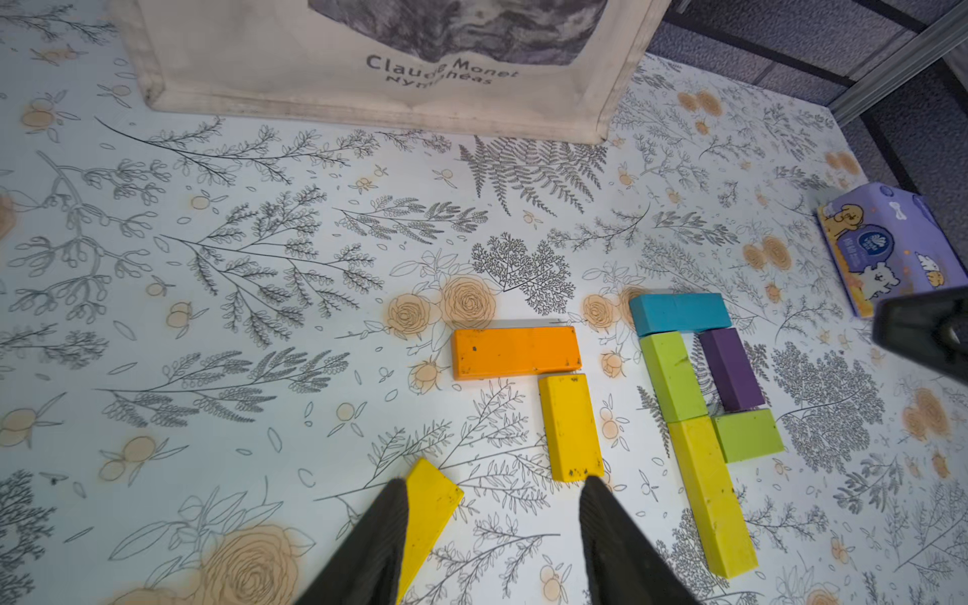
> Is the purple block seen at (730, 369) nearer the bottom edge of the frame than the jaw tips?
no
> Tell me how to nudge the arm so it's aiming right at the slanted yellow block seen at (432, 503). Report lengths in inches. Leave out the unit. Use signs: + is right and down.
-1, 3
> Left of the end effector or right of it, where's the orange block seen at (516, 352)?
right
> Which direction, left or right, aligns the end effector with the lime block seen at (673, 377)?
right
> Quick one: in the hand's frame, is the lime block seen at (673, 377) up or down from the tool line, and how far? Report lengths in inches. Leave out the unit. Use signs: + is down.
3
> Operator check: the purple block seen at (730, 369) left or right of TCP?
right
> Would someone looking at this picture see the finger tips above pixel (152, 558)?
yes
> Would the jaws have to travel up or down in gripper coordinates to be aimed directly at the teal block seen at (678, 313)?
down
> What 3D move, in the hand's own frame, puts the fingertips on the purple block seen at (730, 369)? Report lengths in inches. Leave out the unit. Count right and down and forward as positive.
8, 3, 6
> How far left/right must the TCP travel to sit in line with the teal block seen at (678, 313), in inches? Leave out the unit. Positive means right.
6
